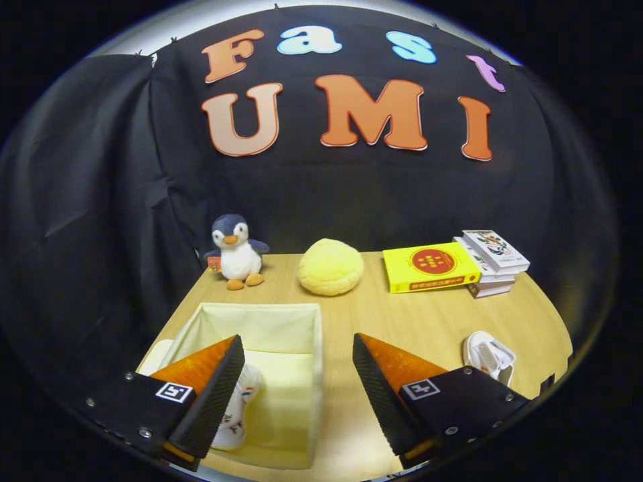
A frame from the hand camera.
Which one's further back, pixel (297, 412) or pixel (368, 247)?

pixel (368, 247)

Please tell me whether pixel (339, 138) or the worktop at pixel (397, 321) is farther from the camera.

pixel (339, 138)

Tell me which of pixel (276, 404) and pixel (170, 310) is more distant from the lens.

pixel (170, 310)

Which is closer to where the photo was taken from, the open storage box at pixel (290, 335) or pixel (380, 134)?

the open storage box at pixel (290, 335)

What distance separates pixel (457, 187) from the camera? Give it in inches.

roughly 27.3 inches

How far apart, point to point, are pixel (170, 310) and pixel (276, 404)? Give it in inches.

roughly 34.0 inches

